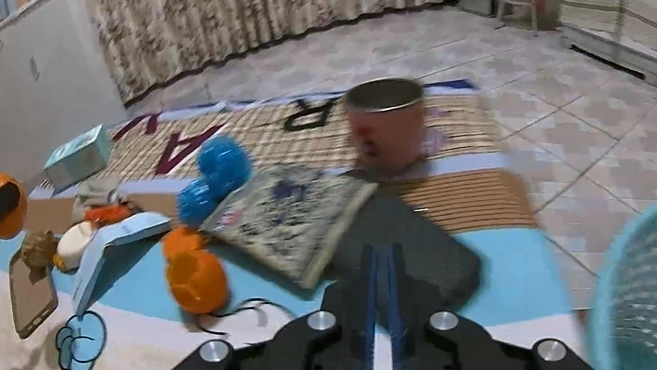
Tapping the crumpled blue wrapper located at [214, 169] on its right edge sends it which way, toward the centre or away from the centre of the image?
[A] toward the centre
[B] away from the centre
[B] away from the centre
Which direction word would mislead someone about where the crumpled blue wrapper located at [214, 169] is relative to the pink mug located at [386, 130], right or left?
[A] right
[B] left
[A] right
